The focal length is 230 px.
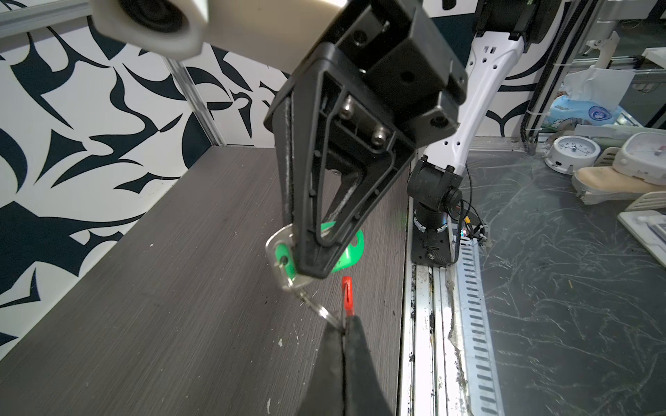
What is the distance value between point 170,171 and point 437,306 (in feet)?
2.755

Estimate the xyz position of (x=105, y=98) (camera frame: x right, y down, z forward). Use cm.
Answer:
(-59.5, -23.6, 58.5)

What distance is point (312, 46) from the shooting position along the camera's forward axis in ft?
0.360

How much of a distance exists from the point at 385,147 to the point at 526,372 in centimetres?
38.9

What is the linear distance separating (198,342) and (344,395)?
1.510ft

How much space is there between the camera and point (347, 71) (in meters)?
0.103

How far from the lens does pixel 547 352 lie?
0.326 metres

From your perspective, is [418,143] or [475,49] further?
[475,49]

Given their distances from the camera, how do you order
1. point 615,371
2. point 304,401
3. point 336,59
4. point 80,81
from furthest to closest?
point 80,81
point 615,371
point 336,59
point 304,401

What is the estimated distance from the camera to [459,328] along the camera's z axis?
36.2 cm

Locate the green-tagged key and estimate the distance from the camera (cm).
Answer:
(283,256), 10.6 cm

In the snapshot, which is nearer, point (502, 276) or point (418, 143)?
point (418, 143)

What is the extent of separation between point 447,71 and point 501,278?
415 millimetres

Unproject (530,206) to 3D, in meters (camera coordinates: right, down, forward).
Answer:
(0.398, 0.016, 0.491)

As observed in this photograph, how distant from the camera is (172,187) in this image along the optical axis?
72.9cm

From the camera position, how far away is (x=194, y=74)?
753 mm

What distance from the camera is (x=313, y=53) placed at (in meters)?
0.108

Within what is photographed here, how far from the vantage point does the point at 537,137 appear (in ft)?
2.006
